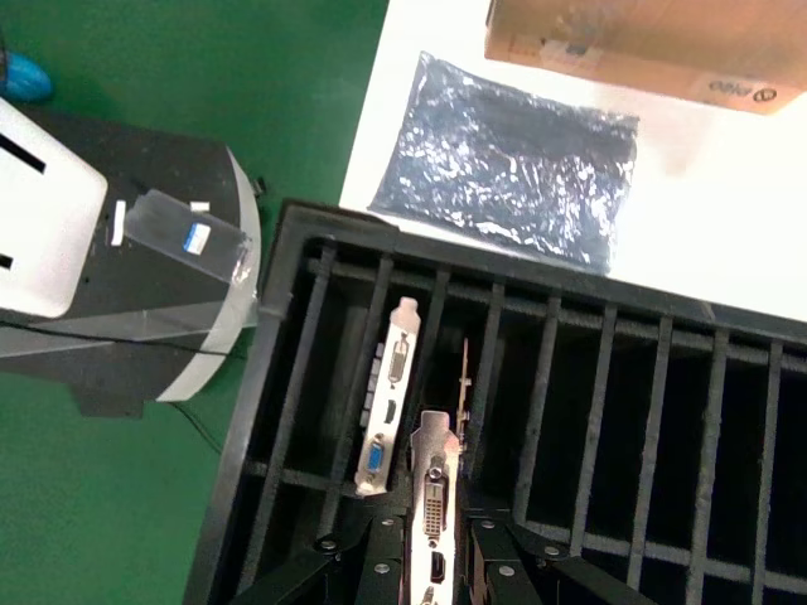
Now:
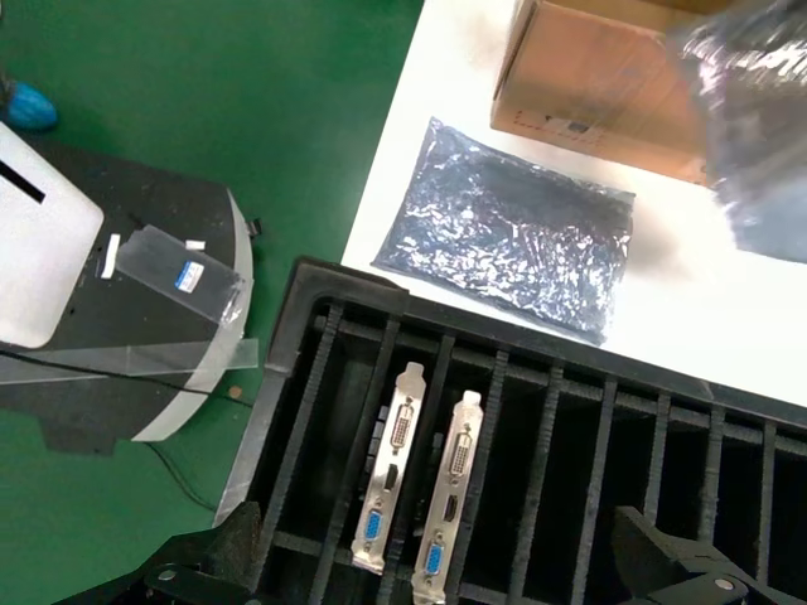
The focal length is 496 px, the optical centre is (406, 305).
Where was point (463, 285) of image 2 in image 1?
[461, 224]
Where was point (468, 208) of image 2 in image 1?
[464, 144]
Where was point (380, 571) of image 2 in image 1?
[384, 501]
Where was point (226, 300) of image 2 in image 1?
[235, 260]
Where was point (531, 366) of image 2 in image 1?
[528, 297]
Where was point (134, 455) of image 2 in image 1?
[161, 415]
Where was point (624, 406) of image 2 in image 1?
[625, 333]
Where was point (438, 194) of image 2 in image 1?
[432, 132]
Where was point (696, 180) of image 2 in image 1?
[705, 99]
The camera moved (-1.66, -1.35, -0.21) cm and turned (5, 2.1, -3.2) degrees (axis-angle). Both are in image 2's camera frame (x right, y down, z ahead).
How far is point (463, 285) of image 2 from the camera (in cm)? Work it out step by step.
In image 1: (461, 224)
Lens distortion: small
With the camera's turn undone = (461, 224) rotated by (-5, -2.1, 3.2) degrees = (445, 271)
Parallax in x = 445 - 463 = -18 px
Pixels from centre = 445 - 406 = 39 px
Depth = (focal length * move right - pixels from centre * move ahead) / parallax = (496 * (-1.66) - 39 * (-0.21)) / (-18) = (-823.36 - (-8.19)) / (-18) = -815.17 / (-18) = 45.3 cm
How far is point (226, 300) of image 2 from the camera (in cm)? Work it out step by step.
In image 1: (235, 260)
Lens distortion: small
With the camera's turn undone = (235, 260) rotated by (-5, -2.1, 3.2) degrees = (217, 293)
Parallax in x = 217 - 226 = -9 px, too small to triangulate
Estimated depth: about 90.8 cm
